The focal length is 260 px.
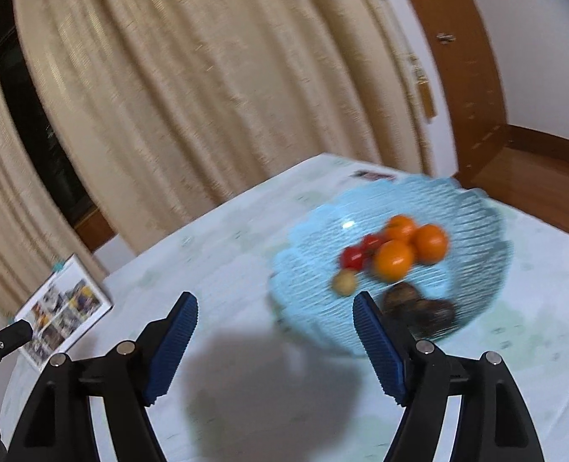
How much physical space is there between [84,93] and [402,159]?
1.111 m

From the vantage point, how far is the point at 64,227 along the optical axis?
23.69 inches

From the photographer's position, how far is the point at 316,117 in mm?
764

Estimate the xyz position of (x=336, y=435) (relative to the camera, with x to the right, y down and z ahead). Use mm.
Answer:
(39, 145, 138)

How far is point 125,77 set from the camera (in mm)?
558

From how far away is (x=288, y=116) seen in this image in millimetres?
799

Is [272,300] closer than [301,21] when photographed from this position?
Yes

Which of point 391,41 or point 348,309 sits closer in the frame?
point 348,309

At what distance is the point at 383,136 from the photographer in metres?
0.858

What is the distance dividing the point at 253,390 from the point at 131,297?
1.184 feet

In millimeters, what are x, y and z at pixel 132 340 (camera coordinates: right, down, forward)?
(-232, 169, 321)

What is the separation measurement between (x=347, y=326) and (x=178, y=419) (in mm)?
189

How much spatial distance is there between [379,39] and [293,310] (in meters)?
0.944

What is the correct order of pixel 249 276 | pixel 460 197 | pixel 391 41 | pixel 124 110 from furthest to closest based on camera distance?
pixel 391 41, pixel 124 110, pixel 249 276, pixel 460 197

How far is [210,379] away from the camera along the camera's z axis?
22.1 centimetres

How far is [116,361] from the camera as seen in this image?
6.0 centimetres

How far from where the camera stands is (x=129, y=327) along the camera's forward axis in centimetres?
35.2

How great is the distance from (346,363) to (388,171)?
1.112 ft

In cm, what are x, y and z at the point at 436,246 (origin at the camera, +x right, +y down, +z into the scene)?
(14.0, 1.5, 20.7)

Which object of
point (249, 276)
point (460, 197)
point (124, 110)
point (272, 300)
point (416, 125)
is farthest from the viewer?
point (416, 125)

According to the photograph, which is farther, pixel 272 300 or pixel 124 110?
pixel 124 110

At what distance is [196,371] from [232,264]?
0.178 metres

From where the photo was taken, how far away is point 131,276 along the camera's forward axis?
497mm
